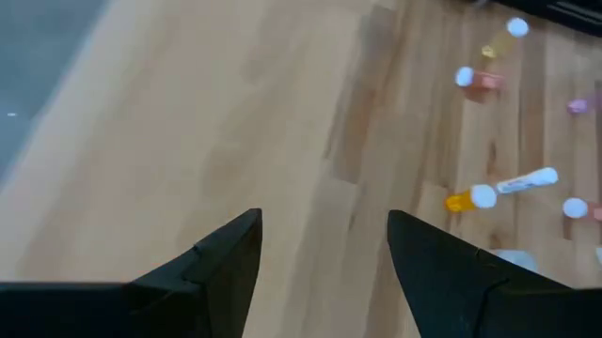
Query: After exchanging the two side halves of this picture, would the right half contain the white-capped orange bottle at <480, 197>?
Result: no
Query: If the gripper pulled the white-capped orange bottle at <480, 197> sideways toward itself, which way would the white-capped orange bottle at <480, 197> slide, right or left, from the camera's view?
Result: left
